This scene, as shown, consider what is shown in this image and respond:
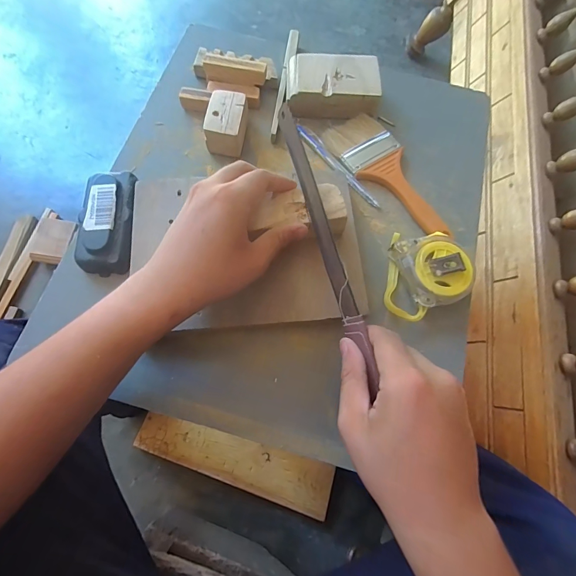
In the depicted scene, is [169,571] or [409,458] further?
[169,571]

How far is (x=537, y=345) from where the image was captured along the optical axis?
47.9 centimetres

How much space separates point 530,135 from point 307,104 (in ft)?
1.513

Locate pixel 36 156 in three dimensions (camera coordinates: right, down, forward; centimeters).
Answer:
(-69.3, -36.3, 94.0)

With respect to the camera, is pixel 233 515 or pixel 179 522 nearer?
pixel 179 522

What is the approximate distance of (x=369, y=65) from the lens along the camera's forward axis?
387mm

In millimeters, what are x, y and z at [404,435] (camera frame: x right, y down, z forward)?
(67, 85, 196)

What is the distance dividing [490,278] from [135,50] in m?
1.176

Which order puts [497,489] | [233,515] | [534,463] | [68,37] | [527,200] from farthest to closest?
[68,37], [233,515], [527,200], [534,463], [497,489]

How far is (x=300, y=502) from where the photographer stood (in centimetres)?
68.4

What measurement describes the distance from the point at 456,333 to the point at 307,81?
0.308 m

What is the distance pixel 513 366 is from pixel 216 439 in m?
0.560

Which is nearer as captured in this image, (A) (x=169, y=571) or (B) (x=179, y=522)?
(A) (x=169, y=571)

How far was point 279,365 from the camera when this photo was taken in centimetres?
31.2

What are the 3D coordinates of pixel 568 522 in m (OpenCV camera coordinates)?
(0.260, 0.218, 0.317)

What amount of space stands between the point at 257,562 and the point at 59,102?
1.248m

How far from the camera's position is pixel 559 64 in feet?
2.043

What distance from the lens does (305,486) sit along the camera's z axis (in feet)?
2.257

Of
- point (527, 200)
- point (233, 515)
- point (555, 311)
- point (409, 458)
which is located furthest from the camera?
point (233, 515)

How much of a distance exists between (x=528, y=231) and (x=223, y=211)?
0.526m

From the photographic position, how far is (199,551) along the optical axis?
0.561 metres

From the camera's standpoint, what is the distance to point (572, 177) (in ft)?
2.167

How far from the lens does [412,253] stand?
328mm
